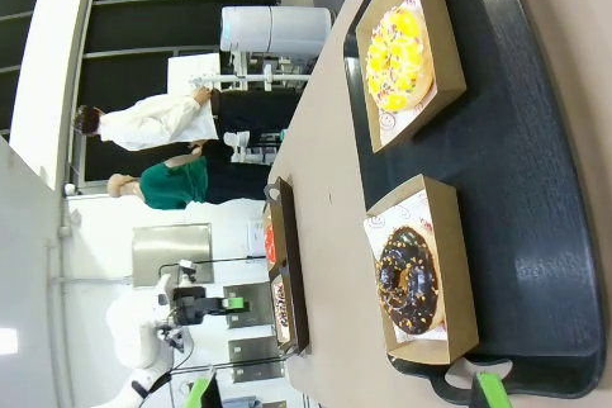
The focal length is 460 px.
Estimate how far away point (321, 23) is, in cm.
300.2
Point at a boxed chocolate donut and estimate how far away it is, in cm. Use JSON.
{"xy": [414, 235], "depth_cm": 35.9}
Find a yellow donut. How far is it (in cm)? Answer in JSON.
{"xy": [398, 57], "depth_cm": 35.5}
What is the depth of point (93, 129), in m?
2.278
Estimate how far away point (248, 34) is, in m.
2.897
